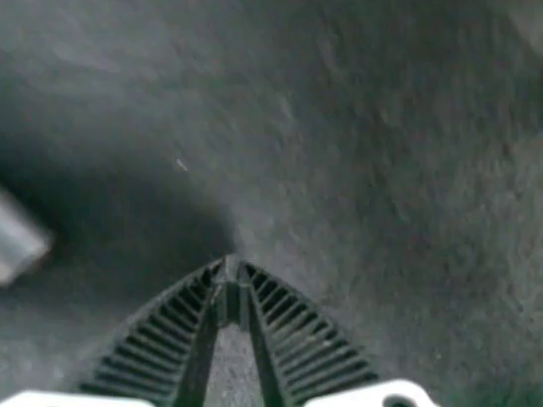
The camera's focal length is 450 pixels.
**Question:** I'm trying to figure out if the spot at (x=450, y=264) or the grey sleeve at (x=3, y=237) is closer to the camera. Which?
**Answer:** The grey sleeve at (x=3, y=237) is nearer.

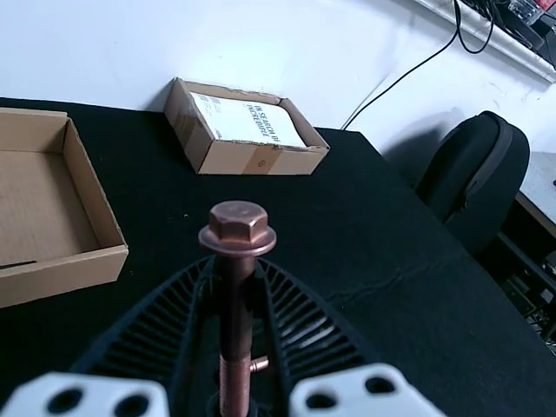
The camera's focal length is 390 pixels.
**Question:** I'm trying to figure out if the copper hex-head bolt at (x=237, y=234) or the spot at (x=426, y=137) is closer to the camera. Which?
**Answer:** The copper hex-head bolt at (x=237, y=234) is nearer.

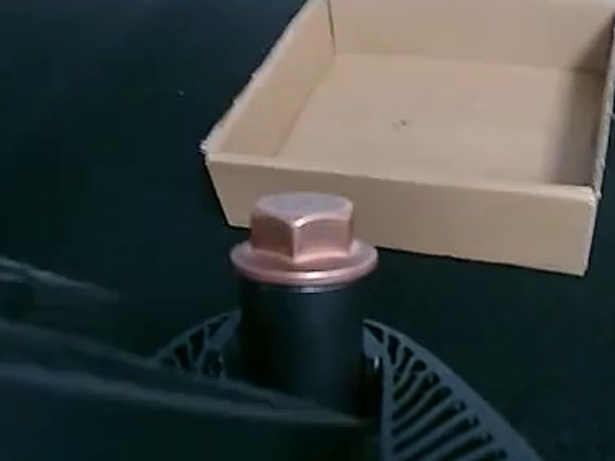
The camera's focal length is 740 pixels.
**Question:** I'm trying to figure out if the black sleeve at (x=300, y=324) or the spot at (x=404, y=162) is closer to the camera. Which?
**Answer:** The black sleeve at (x=300, y=324) is nearer.

